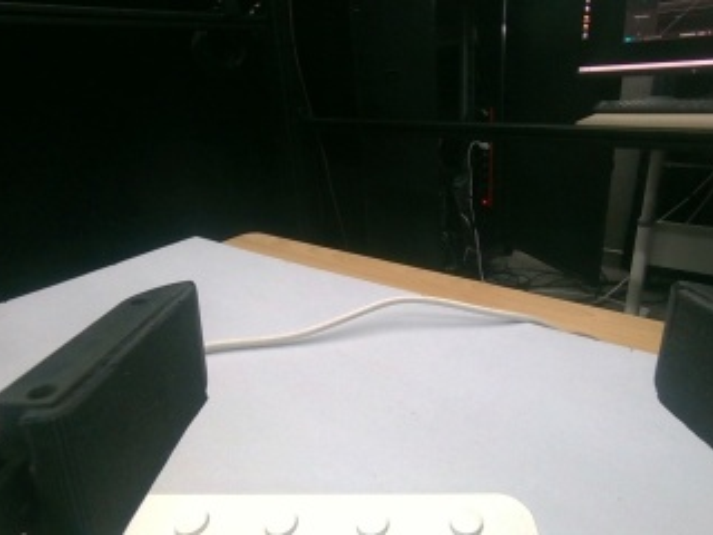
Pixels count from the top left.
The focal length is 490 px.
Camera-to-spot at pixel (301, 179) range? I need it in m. 1.64
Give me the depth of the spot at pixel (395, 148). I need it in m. 1.68
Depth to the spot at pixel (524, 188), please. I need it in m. 2.13
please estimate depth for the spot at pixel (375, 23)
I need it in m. 1.50
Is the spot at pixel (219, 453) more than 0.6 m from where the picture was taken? no
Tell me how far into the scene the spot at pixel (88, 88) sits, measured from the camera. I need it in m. 1.04
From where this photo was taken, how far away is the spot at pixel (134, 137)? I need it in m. 1.15
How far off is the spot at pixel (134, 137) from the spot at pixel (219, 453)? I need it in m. 1.03
